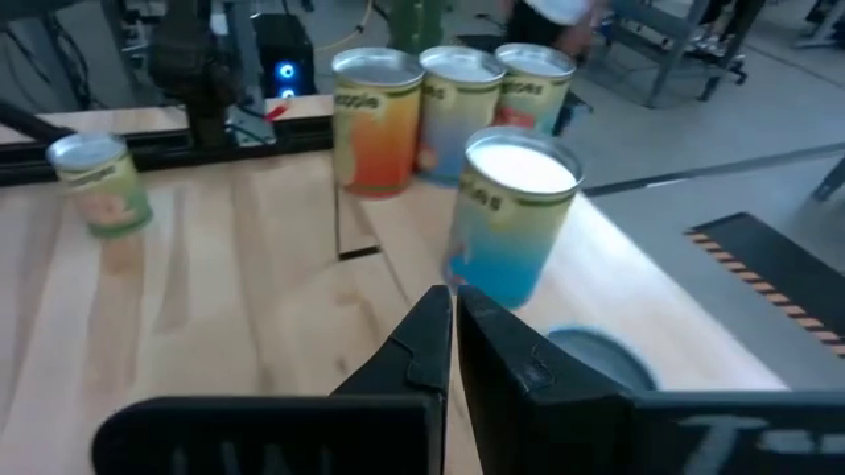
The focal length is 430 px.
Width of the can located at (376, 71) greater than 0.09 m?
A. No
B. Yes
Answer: A
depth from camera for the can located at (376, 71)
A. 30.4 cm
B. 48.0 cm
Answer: A
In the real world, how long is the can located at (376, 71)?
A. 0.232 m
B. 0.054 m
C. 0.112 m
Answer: C
